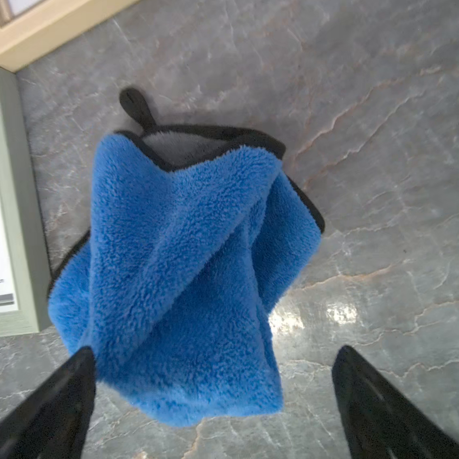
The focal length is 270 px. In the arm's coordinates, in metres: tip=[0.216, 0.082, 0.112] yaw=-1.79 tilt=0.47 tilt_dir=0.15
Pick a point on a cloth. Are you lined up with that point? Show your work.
Cloth: pixel (184, 267)
Going straight down, the gripper lands at: (226, 361)
Gap right in the picture ≈ -0.018 m
Gap up in the picture ≈ 0.030 m
Picture right, in the arm's axes = (cos(yaw), sin(yaw)) = (cos(-1.79), sin(-1.79)) = (-0.217, -0.976)
Picture up, in the arm's axes = (-sin(yaw), cos(yaw)) = (0.976, -0.217)
Move = gap right × picture right + gap up × picture up = -0.018 × (-0.217, -0.976) + 0.030 × (0.976, -0.217) = (0.033, 0.011) m
Target = tip + move = (0.216, 0.082) + (0.033, 0.011) = (0.249, 0.093) m
Distance to move = √(0.033² + 0.011²) = 0.035 m
Lined up (within 0.02 m)? 0.035 ≥ 0.02, so no
